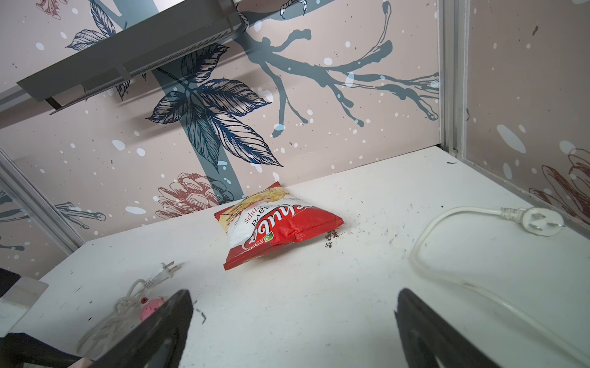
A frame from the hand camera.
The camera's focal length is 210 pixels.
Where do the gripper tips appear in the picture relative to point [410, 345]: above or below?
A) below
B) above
B
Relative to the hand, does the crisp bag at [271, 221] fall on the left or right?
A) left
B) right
A
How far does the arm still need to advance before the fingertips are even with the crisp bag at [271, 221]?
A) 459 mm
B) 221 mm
B
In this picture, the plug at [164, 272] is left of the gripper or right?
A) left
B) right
A
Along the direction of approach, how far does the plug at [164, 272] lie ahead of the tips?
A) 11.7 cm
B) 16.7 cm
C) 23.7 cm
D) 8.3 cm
C
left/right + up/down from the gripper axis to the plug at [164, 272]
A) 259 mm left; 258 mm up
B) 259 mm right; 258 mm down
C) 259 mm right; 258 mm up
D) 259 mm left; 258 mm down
D
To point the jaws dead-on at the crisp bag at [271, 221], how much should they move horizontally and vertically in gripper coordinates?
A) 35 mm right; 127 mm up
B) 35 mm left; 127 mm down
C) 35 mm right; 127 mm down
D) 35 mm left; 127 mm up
B
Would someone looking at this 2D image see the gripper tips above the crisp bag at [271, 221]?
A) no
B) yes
A
